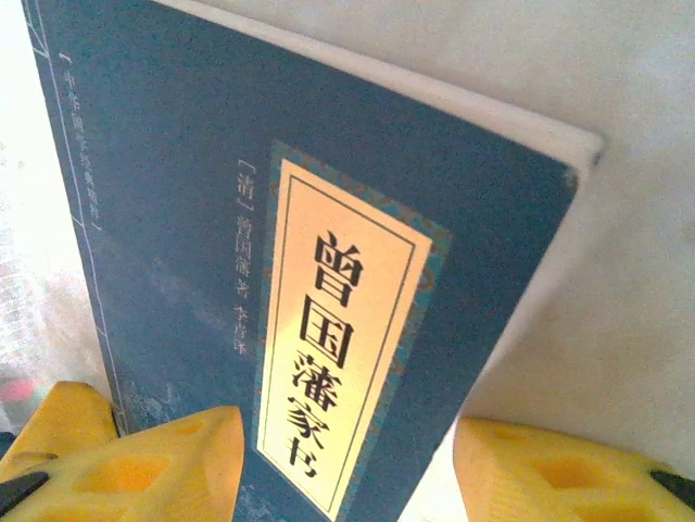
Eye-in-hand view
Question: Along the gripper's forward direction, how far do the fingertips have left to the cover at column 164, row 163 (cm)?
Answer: 3.7 centimeters

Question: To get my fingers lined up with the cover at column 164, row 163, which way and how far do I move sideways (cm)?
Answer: Left: 4.6 centimeters

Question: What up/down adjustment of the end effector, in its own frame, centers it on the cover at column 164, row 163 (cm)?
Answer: Up: 4.9 centimeters

